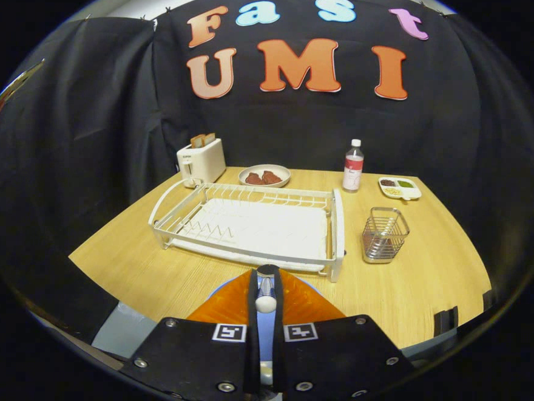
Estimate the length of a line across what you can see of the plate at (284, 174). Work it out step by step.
Physical size ≈ 19.2 cm
Edge pixels: (239, 175), (290, 175)
Apparent size = 290 − 239 = 51 px
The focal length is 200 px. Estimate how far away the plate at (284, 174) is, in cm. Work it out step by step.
Depth = focal length × physical size / apparent size = 200 × 19.2 / 51 = 75.3 cm
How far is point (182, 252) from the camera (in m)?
0.40
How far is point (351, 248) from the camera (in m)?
0.39
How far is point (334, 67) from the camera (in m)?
0.62
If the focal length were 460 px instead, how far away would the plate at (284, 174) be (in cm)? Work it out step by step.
Depth = focal length × physical size / apparent size = 460 × 19.2 / 51 = 173.2 cm
